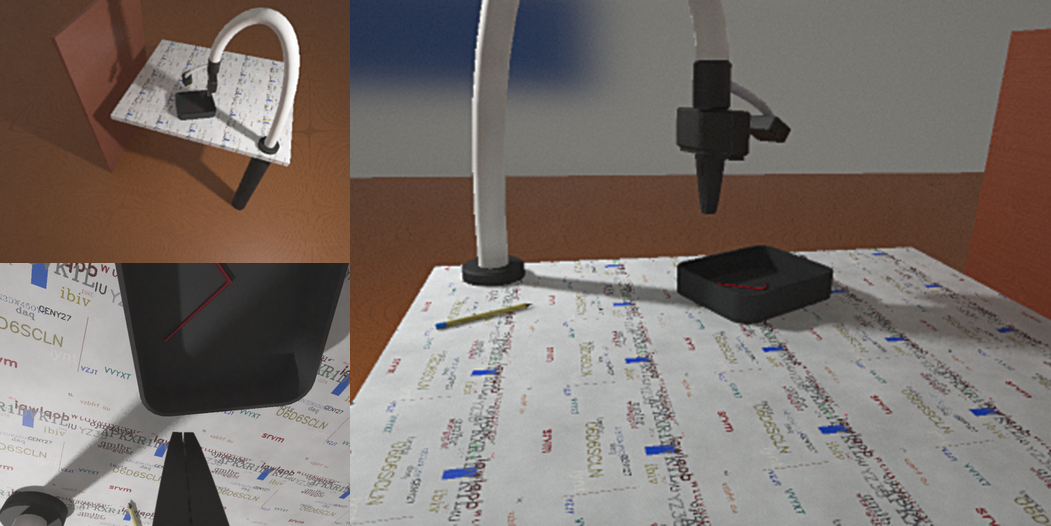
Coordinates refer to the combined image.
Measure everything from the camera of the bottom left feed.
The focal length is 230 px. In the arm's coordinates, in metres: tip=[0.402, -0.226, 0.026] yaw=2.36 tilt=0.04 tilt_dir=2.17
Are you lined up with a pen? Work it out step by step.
Pen: pixel (132, 514)
Where the gripper would land: (173, 360)
Offset right in the image: about -0.054 m
Offset up in the image: about -0.262 m
Image right, in the arm's axes = (cos(yaw), sin(yaw)) = (cos(2.36), sin(2.36)) = (-0.710, 0.704)
Image up, in the arm's axes = (-sin(yaw), cos(yaw)) = (-0.704, -0.710)
Move = offset right * image right + offset up * image up = -0.054 * (-0.710, 0.704) + (-0.262) * (-0.704, -0.710) = (0.223, 0.148) m
Target = tip + move = (0.402, -0.226) + (0.223, 0.148) = (0.625, -0.078) m
Distance to move = sqrt(0.223^2 + 0.148^2) = 0.268 m
Lined up (within 0.02 m)? 0.268 >= 0.02, so no
